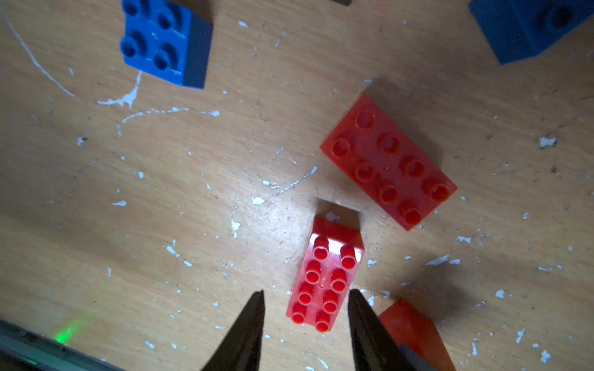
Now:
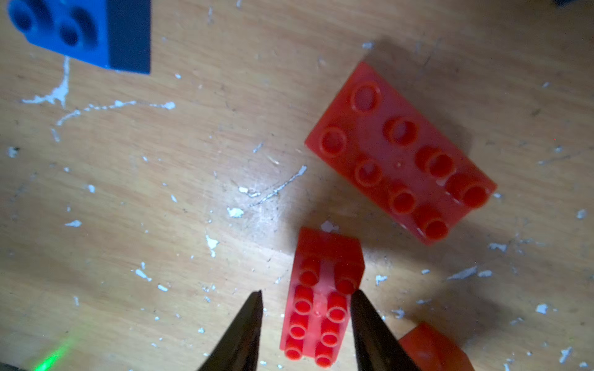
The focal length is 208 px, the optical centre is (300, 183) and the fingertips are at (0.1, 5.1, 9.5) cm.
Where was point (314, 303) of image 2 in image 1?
[321, 277]
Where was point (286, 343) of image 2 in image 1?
[293, 310]
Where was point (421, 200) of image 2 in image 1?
[402, 194]
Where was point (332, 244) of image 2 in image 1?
[335, 231]
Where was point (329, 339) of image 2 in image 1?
[329, 307]
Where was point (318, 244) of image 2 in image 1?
[324, 229]
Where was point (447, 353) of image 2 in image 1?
[423, 331]
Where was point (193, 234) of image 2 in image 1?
[221, 217]
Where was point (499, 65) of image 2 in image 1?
[462, 101]
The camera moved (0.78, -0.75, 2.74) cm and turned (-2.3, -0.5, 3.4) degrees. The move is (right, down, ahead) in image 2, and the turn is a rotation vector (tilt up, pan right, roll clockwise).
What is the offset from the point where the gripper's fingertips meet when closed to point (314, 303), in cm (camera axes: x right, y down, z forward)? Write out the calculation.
Match in image 1: (321, 277)
Lens distortion: small
Corrected for the turn = (321, 277) rotated by (2.3, 0.5, -3.4) degrees = (328, 266)
Parallax in y = 266 - 303 = -37 px
Pixels from centre = 266 - 183 = 83 px
Depth = (focal length * move down - pixels from centre * move ahead) / parallax = (208 * (-0.75) - 83 * 2.74) / (-37) = (-156 - 227.42) / (-37) = -383.42 / (-37) = 10.4 cm
Right of the camera ~ 0.7 cm
Down from the camera ~ 5.6 cm
Offset = (right, down, depth) - fingertips = (0.7, 5.6, 10.4) - (0.1, 5.1, 9.5) = (0.6, 0.5, 0.9) cm
Would the fingertips close on that exact spot? maybe
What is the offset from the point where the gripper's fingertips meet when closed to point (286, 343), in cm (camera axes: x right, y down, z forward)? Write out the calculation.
Match in image 1: (293, 310)
Lens distortion: small
Corrected for the turn = (293, 310) rotated by (2.3, 0.5, -3.4) degrees = (302, 299)
Parallax in y = 299 - 343 = -44 px
Pixels from centre = 299 - 183 = 116 px
Depth = (focal length * move down - pixels from centre * move ahead) / parallax = (208 * (-0.75) - 116 * 2.74) / (-44) = (-156 - 317.84) / (-44) = -473.84 / (-44) = 10.8 cm
Right of the camera ~ -0.7 cm
Down from the camera ~ 7.7 cm
Offset = (right, down, depth) - fingertips = (-0.7, 7.7, 10.8) - (0.1, 5.1, 9.5) = (-0.8, 2.6, 1.3) cm
Would the fingertips close on that exact spot? no
